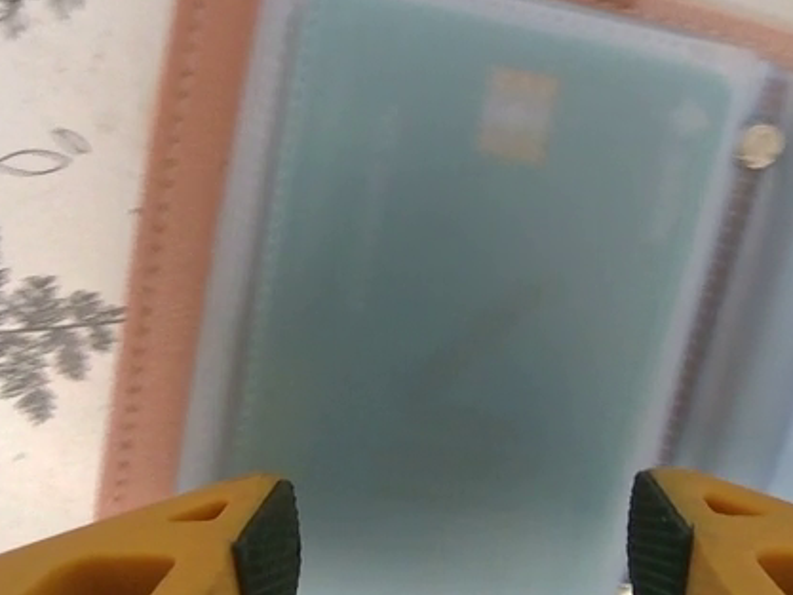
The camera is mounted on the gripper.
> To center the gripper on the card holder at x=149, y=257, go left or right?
Hmm, left.
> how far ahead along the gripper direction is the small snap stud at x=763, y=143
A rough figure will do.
Something like 3 centimeters.
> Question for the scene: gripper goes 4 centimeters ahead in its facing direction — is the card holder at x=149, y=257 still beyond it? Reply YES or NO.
NO.
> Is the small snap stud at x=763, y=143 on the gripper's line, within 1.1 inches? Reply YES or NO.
NO.
